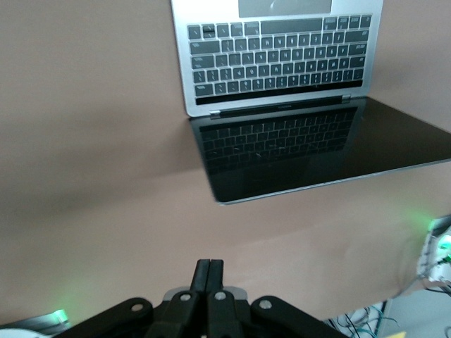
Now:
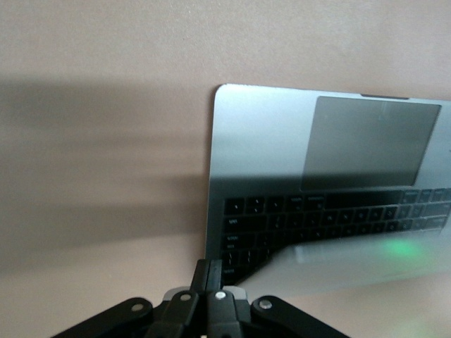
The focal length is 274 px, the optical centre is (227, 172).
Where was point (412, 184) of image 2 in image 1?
[329, 11]
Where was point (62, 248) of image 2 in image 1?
[89, 69]
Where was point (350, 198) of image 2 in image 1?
[280, 25]
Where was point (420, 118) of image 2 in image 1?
out of view
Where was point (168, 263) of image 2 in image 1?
[158, 82]
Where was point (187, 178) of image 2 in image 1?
[159, 12]
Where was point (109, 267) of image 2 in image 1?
[120, 84]
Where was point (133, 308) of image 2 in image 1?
on the gripper
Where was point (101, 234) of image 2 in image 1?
[111, 58]
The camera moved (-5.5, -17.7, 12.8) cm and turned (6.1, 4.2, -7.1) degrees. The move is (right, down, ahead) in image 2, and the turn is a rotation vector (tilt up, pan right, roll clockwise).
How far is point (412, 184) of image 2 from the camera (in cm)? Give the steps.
In image 1: (329, 11)
Lens distortion: small
Corrected for the turn = (329, 11) rotated by (-6.1, -4.2, 7.1) degrees = (318, 63)
Parallax in y = 63 - 184 = -121 px
Pixels from centre = 63 - 172 = -109 px
Depth = (focal length * move down - pixels from centre * move ahead) / parallax = (274 * (-17.7) - (-109) * 12.8) / (-121) = (-4849.8 - (-1395.2)) / (-121) = -3454.6 / (-121) = 28.6 cm
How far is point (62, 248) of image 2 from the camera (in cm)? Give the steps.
In image 1: (89, 69)
Lens distortion: small
Corrected for the turn = (89, 69) rotated by (-6.1, -4.2, 7.1) degrees = (81, 81)
Parallax in y = 81 - 248 = -167 px
Pixels from centre = 81 - 172 = -91 px
Depth = (focal length * move down - pixels from centre * move ahead) / parallax = (274 * (-17.7) - (-91) * 12.8) / (-167) = (-4849.8 - (-1164.8)) / (-167) = -3685 / (-167) = 22.1 cm
